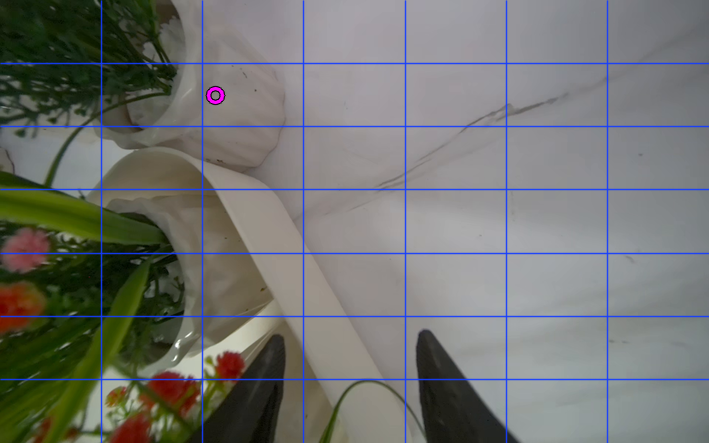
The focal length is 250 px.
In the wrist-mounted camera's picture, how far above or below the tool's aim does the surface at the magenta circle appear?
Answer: Move 0.081 m up.
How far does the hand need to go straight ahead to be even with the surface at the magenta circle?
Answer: Approximately 0.080 m.
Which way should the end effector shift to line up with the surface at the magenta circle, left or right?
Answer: Left for the surface at the magenta circle.
